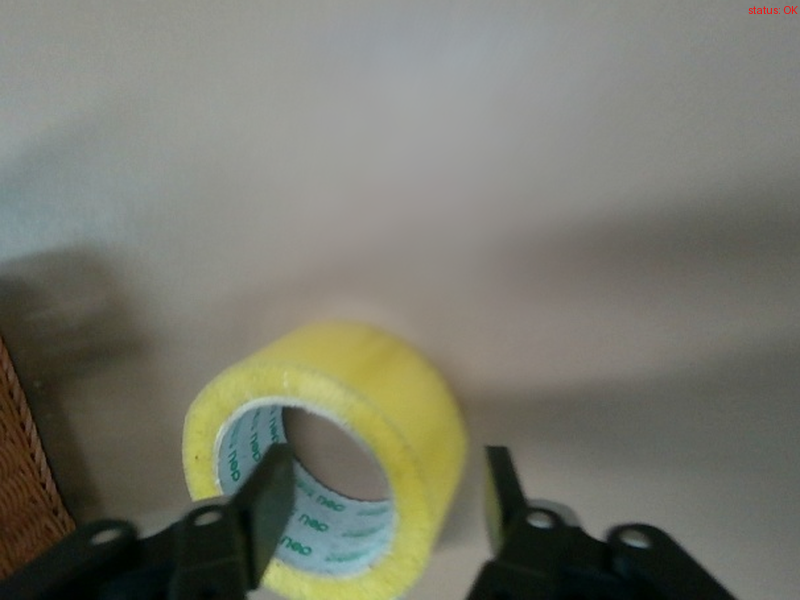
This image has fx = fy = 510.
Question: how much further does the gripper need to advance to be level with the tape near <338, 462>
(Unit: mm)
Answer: 77

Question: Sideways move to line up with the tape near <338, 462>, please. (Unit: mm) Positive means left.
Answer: +30

